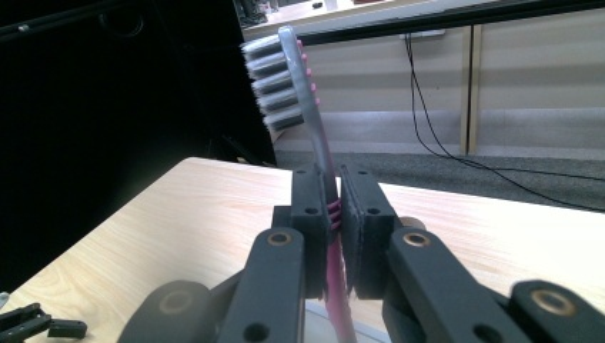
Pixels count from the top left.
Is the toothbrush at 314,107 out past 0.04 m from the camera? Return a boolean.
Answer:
True
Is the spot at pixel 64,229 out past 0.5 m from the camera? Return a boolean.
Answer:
True
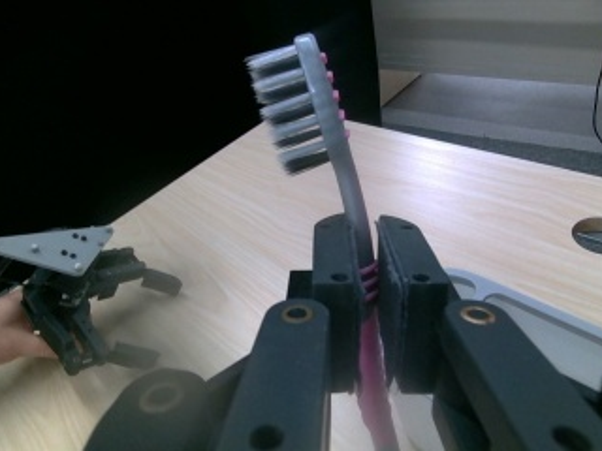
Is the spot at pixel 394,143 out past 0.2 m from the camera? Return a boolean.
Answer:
True
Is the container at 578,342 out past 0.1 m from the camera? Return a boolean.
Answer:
True
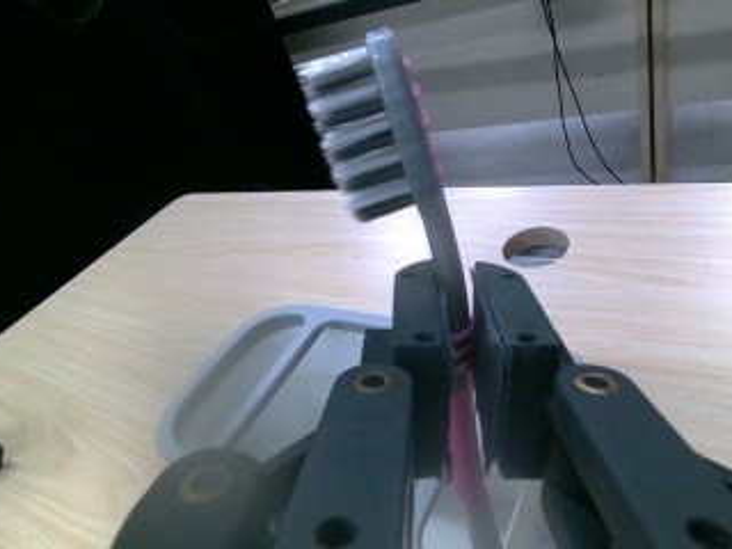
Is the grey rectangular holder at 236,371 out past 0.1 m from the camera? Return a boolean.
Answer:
True
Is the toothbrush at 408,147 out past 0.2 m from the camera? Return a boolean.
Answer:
False
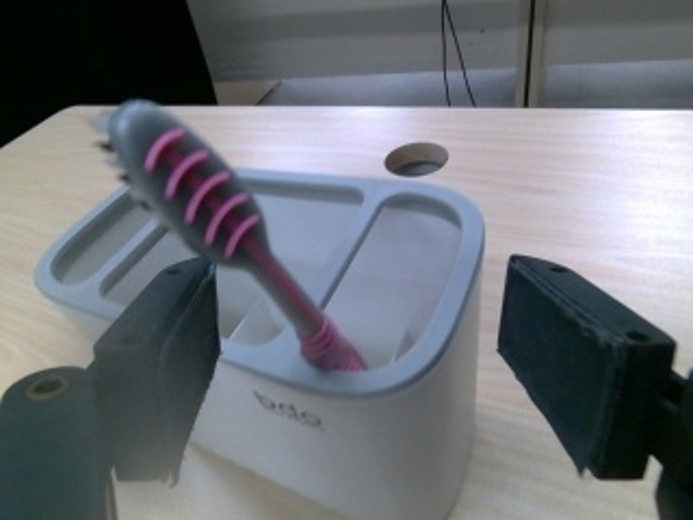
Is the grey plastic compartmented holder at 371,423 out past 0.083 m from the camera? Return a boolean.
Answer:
True
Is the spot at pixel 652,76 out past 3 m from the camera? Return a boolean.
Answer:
False
